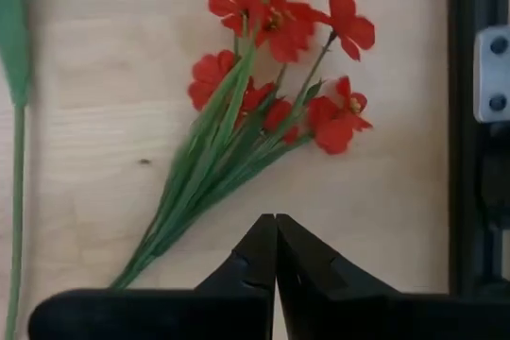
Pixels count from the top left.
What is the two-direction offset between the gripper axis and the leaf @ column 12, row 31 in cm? You'd go 12.9 centimeters to the left and 6.8 centimeters up.
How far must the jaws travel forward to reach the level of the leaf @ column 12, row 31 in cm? About 7.1 centimeters along the axis.
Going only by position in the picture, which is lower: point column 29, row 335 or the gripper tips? Point column 29, row 335 is lower in the picture.
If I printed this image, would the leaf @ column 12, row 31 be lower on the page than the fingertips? No.
